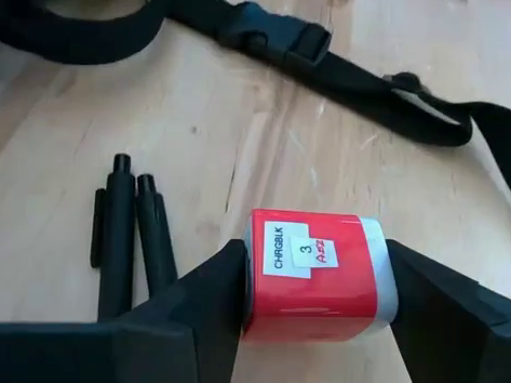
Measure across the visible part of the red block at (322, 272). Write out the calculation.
Actual size ≈ 3.5 cm
Edges: (318, 341), (327, 213)
Size in pixels = √((327 − 318)² + (341 − 213)²) = 128 px
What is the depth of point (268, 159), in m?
0.15
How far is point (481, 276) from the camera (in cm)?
14.9
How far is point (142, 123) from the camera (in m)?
0.15
